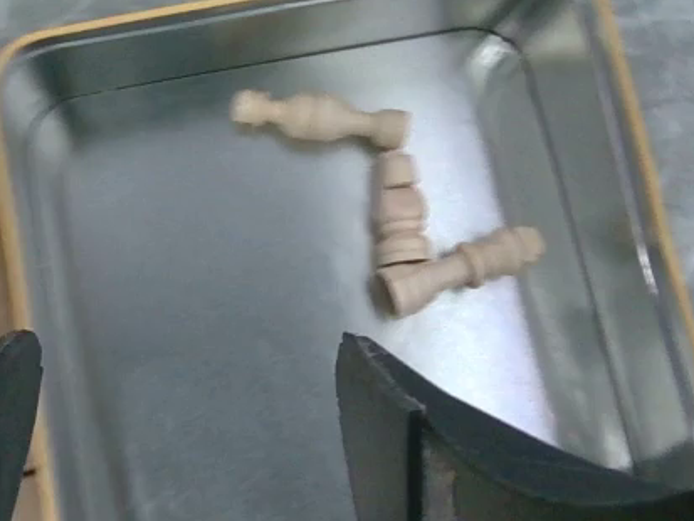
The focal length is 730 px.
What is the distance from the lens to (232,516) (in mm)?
235

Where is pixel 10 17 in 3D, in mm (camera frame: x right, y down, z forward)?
(-123, -89, 250)

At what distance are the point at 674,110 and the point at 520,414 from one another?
0.417 feet

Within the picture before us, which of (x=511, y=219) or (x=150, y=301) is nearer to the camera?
(x=150, y=301)

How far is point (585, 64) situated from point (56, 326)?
18.7cm

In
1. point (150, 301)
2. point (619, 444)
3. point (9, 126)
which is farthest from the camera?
point (619, 444)

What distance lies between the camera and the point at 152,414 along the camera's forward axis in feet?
0.770

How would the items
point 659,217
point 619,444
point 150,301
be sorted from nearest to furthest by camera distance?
point 659,217
point 150,301
point 619,444

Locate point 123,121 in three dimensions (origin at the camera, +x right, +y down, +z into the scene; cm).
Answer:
(-7.8, -4.9, 24.7)

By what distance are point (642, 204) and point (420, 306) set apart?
0.071m

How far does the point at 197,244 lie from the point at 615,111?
13.5cm

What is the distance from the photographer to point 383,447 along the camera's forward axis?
0.334ft

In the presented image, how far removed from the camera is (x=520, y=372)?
0.262 meters

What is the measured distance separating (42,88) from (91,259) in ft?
0.193

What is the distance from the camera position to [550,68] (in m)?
0.264

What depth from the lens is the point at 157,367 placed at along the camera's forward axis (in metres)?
0.237

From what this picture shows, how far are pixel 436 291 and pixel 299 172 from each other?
0.062 meters

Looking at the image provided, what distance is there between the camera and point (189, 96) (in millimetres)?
253

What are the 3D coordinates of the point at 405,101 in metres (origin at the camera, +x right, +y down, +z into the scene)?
(0.020, -0.057, 0.268)

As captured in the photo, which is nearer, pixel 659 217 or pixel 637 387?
pixel 659 217

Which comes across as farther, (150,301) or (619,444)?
(619,444)

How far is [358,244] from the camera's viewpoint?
0.257 metres

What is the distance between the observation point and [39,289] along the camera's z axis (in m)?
0.208
